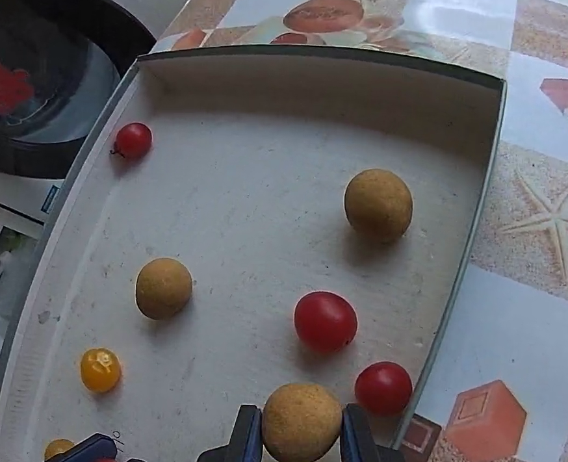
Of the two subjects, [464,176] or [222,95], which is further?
[222,95]

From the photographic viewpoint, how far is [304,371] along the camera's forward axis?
0.492 feet

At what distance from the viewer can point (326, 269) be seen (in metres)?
0.163

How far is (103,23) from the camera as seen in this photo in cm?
44.6

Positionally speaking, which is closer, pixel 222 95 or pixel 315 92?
pixel 315 92

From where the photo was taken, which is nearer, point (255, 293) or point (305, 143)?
point (255, 293)

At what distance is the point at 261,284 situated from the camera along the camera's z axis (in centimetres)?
17.1

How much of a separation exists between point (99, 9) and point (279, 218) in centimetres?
44.4

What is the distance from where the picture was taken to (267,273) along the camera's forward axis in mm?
172

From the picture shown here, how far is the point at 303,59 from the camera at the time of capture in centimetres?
18.3

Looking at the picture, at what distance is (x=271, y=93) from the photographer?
0.210m

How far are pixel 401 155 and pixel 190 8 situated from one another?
0.795 ft

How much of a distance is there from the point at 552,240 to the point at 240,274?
0.444 ft

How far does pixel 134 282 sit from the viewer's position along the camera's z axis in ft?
0.656

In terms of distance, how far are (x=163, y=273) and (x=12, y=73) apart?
542mm

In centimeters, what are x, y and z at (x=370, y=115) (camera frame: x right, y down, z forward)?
(4.0, -5.7, 18.5)

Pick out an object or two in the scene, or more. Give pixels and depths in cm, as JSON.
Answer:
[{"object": "tan longan", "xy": [301, 423], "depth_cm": 10.3}]

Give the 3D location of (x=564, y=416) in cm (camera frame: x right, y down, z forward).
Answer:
(10.5, 6.3, 10.9)
